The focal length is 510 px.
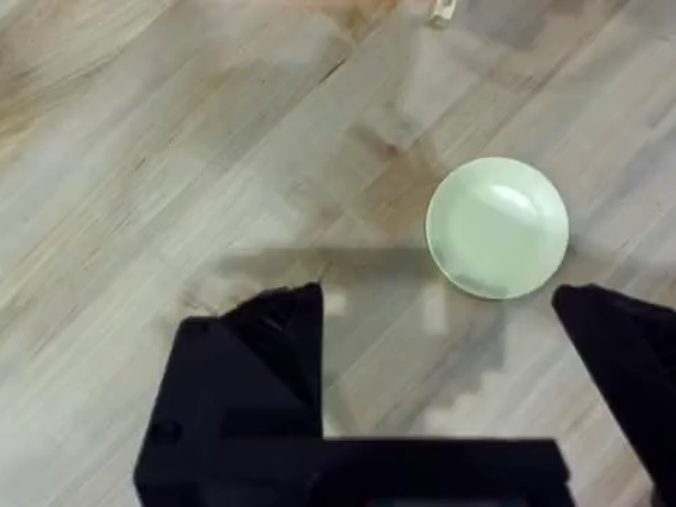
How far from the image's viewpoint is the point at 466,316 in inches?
16.33

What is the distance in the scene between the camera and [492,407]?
40.8 cm

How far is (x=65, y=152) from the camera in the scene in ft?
1.360

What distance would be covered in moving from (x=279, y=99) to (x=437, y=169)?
0.143 m

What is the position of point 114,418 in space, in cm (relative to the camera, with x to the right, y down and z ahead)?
(-17.4, 12.9, 39.4)

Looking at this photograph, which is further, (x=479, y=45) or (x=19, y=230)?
(x=479, y=45)

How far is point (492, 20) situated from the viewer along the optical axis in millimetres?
442

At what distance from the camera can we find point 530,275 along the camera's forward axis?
417 mm

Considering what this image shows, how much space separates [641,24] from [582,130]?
10.9 cm

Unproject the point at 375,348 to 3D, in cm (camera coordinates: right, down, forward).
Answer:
(3.0, 7.6, 40.9)

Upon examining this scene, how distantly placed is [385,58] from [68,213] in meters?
0.291

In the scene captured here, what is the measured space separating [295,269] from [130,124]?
18.2 centimetres

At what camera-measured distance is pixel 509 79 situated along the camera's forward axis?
0.437m

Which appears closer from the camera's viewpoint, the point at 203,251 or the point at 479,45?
the point at 203,251

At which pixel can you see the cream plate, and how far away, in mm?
(497,227), 420 mm

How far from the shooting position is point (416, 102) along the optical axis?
0.432m

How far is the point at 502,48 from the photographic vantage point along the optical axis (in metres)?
0.440
